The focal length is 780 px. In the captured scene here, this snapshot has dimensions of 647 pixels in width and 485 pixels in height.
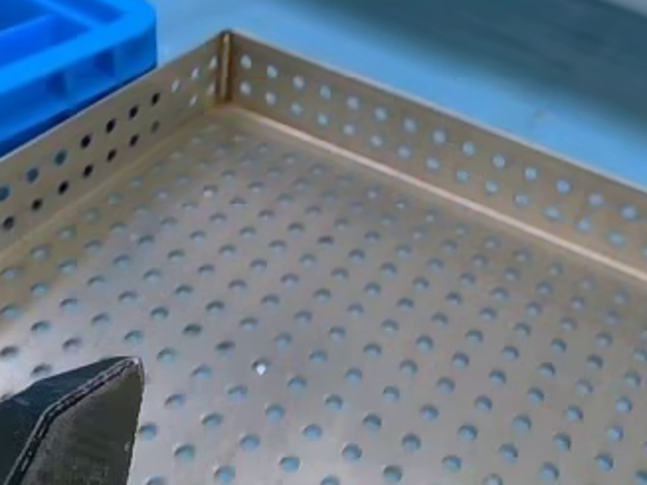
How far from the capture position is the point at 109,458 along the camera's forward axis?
8.5 centimetres

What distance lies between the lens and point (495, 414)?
26.8 cm

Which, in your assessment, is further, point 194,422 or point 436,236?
point 436,236

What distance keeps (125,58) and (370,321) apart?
153mm

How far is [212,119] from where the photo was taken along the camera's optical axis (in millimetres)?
394

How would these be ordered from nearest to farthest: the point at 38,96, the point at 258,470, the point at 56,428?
the point at 56,428
the point at 258,470
the point at 38,96

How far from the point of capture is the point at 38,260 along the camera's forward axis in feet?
0.984

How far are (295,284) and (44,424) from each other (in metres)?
0.238

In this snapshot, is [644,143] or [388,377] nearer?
[388,377]

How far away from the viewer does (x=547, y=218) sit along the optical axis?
0.351 meters

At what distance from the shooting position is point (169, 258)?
313 millimetres

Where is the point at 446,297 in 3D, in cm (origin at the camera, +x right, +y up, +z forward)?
(4.9, -2.3, 31.3)

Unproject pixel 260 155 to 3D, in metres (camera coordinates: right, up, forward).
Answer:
(-0.030, 0.040, 0.375)

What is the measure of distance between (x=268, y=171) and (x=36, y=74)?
0.111 meters

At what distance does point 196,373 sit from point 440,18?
1.053ft

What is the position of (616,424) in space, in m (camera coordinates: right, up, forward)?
(0.103, -0.065, 0.271)

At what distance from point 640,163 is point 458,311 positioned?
6.14 inches

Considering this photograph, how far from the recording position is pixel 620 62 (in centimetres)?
48.8

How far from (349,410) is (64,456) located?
0.642 ft

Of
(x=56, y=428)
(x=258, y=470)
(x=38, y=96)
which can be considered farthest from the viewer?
(x=38, y=96)

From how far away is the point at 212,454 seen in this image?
241mm

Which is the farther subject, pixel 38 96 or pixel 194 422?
pixel 38 96

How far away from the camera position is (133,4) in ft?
1.158
